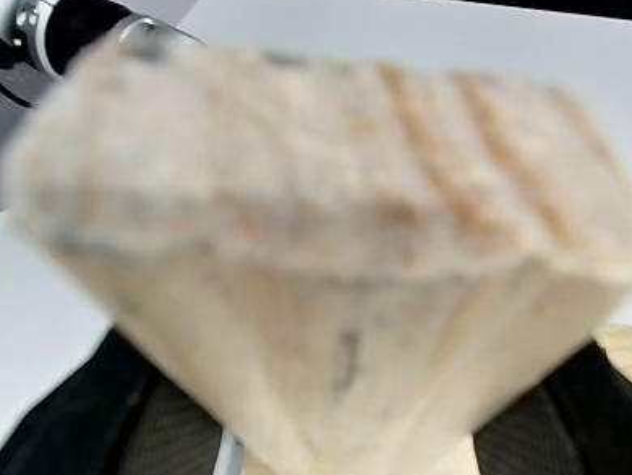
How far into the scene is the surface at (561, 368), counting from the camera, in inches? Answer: 2.5in.
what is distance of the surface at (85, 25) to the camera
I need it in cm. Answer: 35.8cm.
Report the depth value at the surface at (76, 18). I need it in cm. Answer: 35.8cm.
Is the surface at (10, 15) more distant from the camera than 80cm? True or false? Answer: False.
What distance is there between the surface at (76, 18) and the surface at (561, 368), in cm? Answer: 39.3cm.
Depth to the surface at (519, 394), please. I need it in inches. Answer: 2.7in.
